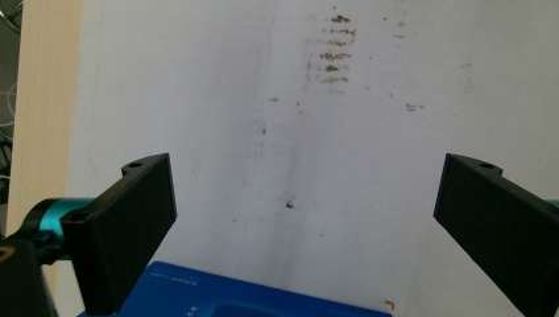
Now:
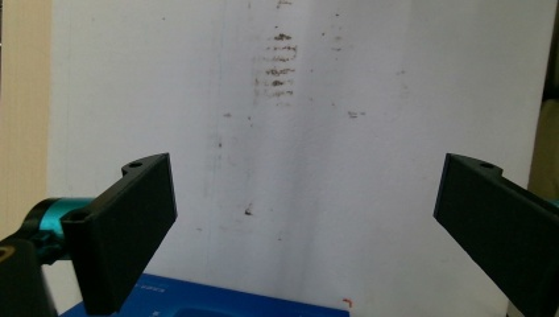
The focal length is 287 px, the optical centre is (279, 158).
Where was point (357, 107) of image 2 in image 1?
[417, 100]
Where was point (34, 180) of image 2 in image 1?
[54, 158]
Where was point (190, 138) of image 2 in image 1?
[231, 121]
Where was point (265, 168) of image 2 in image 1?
[312, 159]
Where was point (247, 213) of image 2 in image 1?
[288, 205]
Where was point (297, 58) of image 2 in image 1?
[355, 43]
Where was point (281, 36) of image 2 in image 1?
[339, 18]
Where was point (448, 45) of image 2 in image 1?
[521, 39]
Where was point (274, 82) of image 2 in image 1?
[328, 67]
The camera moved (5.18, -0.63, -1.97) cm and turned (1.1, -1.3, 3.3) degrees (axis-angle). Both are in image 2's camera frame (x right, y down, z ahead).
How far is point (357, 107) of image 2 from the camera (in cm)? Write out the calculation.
Match in image 1: (417, 100)
Lens distortion: small
Corrected for the turn = (417, 100) rotated by (-1.1, 1.3, -3.3) degrees = (421, 97)
Disparity in x = 421 - 357 = 64 px
Pixels from centre = 421 - 279 = 142 px
Depth = (focal length * move right - pixels from centre * move ahead) / disparity = (287 * 5.18 - 142 * (-1.97)) / 64 = (1486.66 - (-279.74)) / 64 = 1766.4 / 64 = 27.6 cm
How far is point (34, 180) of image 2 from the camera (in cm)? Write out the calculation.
Match in image 1: (54, 158)
Lens distortion: small
Corrected for the turn = (54, 158) rotated by (-1.1, 1.3, -3.3) degrees = (65, 176)
Disparity in x = 65 - 34 = 31 px
Pixels from centre = 65 - 279 = -214 px
Depth = (focal length * move right - pixels from centre * move ahead) / disparity = (287 * 5.18 - (-214) * (-1.97)) / 31 = (1486.66 - 421.58) / 31 = 1065.08 / 31 = 34.4 cm
